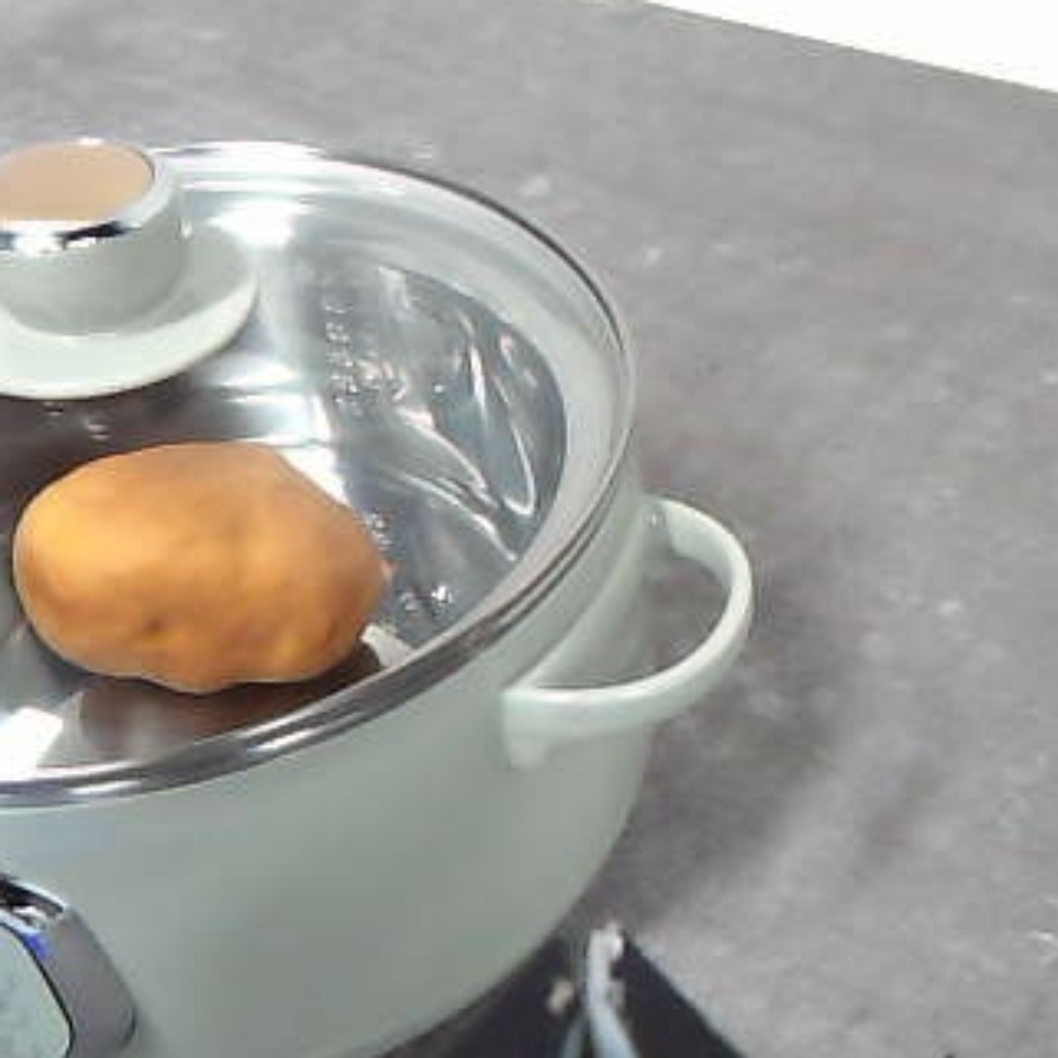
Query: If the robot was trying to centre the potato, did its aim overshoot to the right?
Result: Yes
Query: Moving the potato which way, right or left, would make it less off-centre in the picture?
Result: Right
